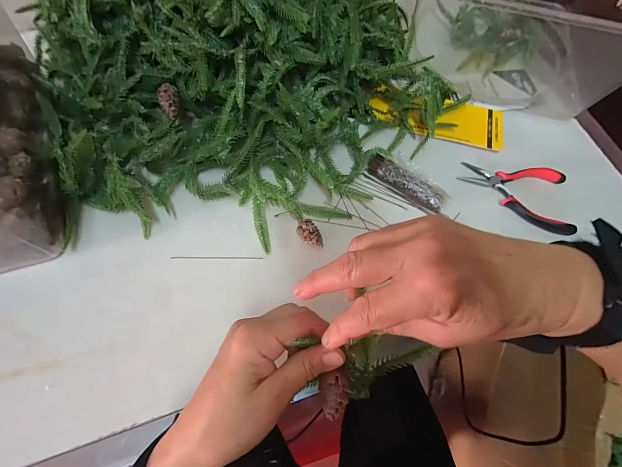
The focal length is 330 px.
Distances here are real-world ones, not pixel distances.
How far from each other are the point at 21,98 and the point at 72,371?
0.290m

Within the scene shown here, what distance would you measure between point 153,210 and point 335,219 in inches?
8.35

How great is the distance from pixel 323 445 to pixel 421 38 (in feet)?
2.338

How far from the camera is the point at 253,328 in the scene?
21.7 centimetres

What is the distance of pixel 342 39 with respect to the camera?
1.309 feet

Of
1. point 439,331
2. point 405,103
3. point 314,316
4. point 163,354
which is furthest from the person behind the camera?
point 405,103

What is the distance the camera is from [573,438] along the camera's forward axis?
59.4 centimetres

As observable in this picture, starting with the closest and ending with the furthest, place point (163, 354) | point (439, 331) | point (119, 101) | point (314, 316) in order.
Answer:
1. point (439, 331)
2. point (314, 316)
3. point (163, 354)
4. point (119, 101)

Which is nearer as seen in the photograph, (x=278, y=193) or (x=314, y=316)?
(x=314, y=316)

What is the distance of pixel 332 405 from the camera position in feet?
0.730

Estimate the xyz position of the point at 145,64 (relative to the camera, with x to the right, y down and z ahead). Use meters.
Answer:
(-0.196, -0.199, 0.388)

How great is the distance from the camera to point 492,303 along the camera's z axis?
0.168 metres

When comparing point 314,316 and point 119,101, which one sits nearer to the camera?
point 314,316

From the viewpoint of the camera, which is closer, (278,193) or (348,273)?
(348,273)

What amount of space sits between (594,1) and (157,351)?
114.4cm

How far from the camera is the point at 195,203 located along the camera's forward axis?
0.393m

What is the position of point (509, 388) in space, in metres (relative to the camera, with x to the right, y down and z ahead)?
(0.451, 0.351, 0.745)

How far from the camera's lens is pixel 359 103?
430mm

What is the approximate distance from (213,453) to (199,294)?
0.587ft

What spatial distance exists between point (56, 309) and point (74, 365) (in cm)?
6.3

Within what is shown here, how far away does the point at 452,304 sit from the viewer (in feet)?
0.531

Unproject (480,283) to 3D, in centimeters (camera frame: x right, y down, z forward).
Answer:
(8.5, 2.5, 16.5)

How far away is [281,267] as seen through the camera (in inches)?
14.28
